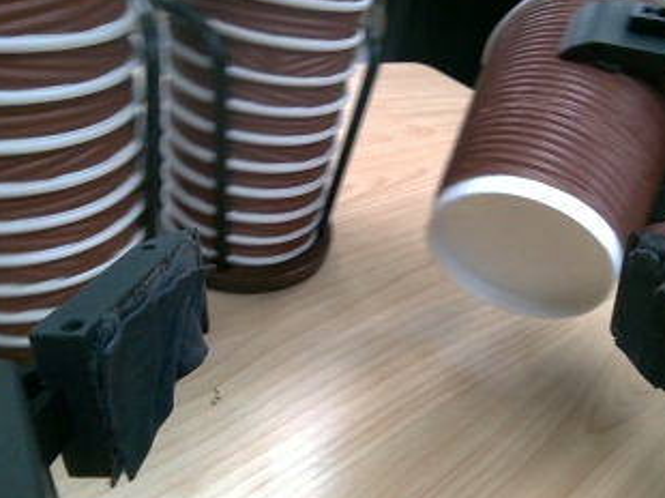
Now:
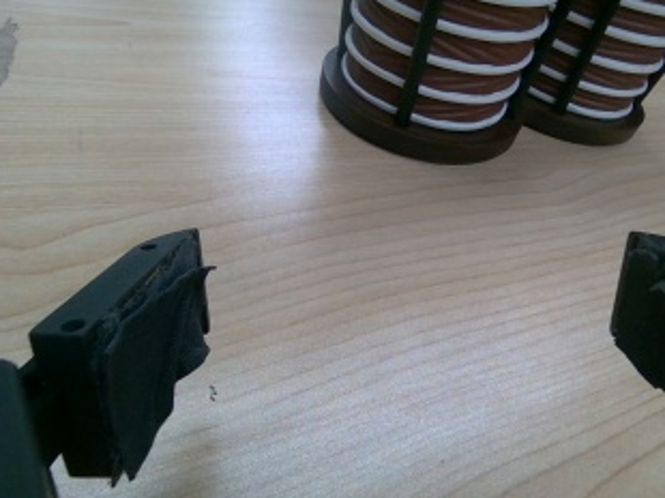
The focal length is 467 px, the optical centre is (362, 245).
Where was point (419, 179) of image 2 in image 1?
hidden
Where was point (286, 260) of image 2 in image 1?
out of view
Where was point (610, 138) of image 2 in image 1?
[289, 280]
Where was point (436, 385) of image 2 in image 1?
out of view
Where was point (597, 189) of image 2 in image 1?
[257, 357]
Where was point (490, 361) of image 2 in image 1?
out of view
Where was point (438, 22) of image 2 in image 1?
out of view
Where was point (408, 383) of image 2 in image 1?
out of view
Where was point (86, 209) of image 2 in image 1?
out of view
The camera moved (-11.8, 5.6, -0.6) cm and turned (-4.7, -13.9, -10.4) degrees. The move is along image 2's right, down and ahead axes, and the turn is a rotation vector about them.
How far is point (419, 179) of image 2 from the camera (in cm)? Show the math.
Same point in image 1: hidden, so can't triangulate
Depth ≈ 20.6 cm
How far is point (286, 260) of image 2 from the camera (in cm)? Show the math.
Same point in image 1: out of view, so can't triangulate
Depth ≈ 15.8 cm
